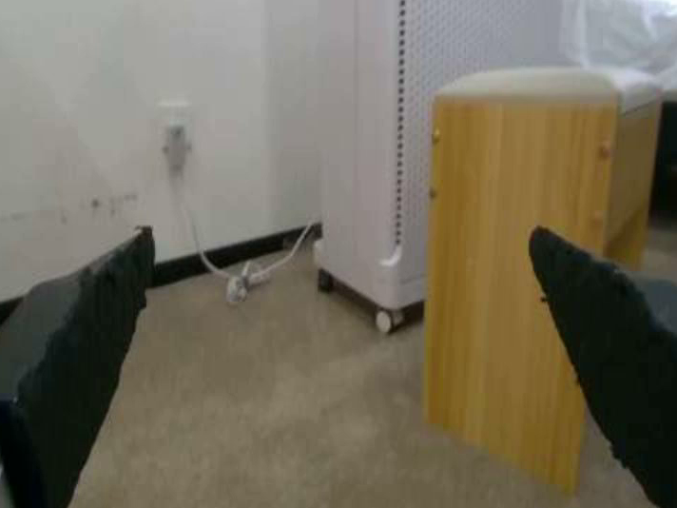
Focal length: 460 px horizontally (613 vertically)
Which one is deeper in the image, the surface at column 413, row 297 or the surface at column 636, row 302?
the surface at column 413, row 297
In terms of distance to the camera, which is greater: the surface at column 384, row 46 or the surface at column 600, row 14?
the surface at column 600, row 14
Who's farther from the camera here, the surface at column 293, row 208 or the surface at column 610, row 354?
the surface at column 293, row 208
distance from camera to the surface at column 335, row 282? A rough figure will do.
126 centimetres
